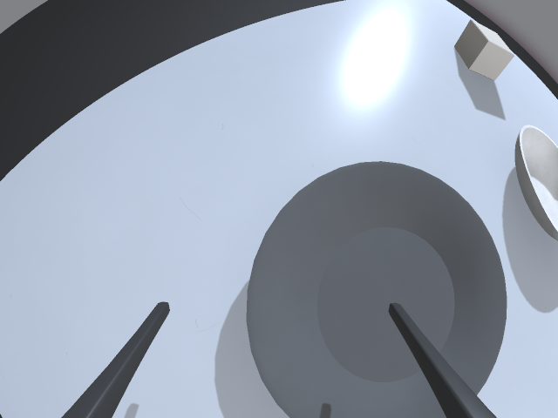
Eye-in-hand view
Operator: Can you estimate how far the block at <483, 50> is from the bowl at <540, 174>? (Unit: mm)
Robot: 146 mm
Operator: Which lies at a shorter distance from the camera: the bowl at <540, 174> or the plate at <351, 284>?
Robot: the plate
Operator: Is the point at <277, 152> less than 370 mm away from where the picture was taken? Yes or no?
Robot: yes
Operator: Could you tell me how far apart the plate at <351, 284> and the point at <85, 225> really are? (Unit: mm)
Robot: 152 mm
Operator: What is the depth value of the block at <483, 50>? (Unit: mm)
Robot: 200 mm
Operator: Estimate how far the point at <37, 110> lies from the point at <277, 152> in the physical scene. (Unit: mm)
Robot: 1798 mm
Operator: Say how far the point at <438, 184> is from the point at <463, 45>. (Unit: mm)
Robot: 242 mm
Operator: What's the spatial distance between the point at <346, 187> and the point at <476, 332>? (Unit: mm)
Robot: 114 mm
